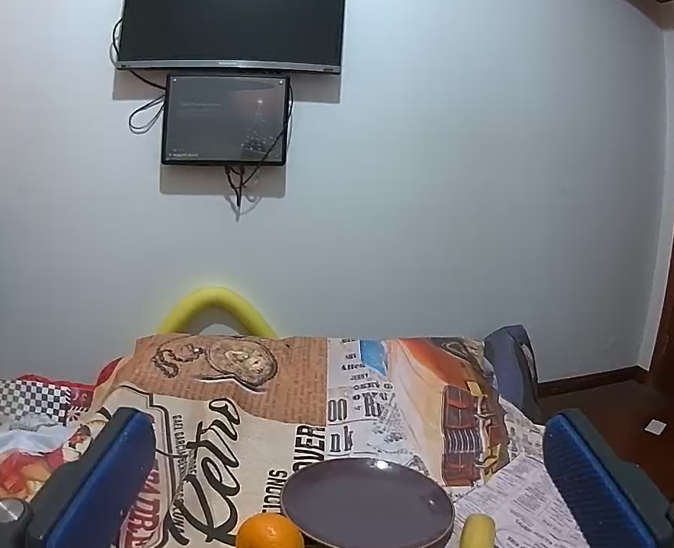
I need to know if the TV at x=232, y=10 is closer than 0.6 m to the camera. No
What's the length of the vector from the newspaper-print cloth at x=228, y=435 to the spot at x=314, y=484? Close to 0.15 m.
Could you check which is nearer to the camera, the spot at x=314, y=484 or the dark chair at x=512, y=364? The spot at x=314, y=484 is in front.
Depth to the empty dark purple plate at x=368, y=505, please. Somewhere near 0.50 m.
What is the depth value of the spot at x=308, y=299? I'd say 1.62 m.
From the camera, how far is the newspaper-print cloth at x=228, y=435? The camera is 0.59 m from the newspaper-print cloth at x=228, y=435.
